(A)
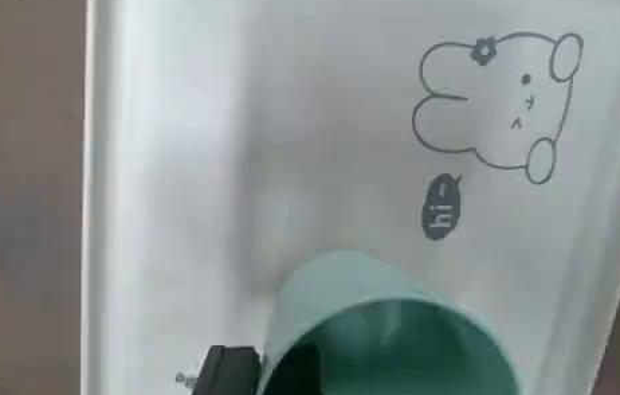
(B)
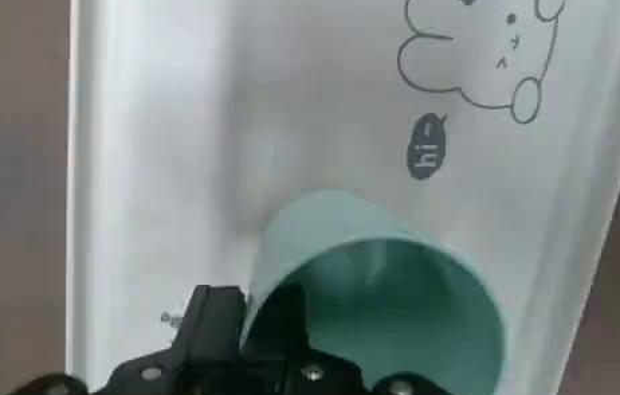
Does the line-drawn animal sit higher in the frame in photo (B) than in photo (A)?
yes
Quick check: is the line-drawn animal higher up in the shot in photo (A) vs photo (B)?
no
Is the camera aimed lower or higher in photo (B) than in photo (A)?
lower
